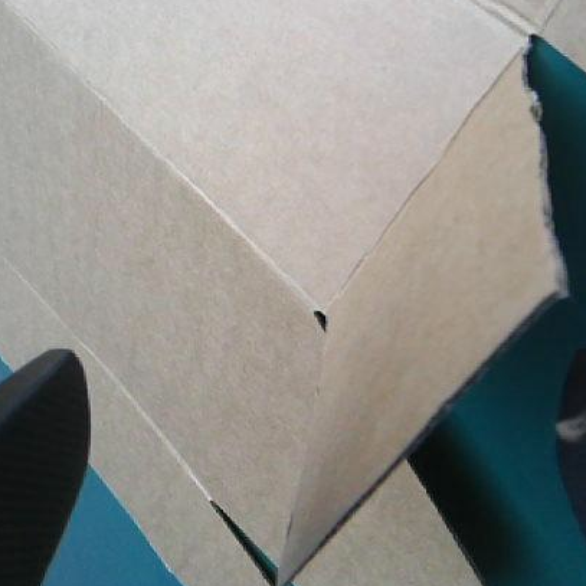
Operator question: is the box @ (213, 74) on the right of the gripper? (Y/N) N
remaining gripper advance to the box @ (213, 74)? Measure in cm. 11.2 cm
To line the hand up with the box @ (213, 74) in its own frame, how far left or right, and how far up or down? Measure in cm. left: 3.1 cm and up: 3.7 cm
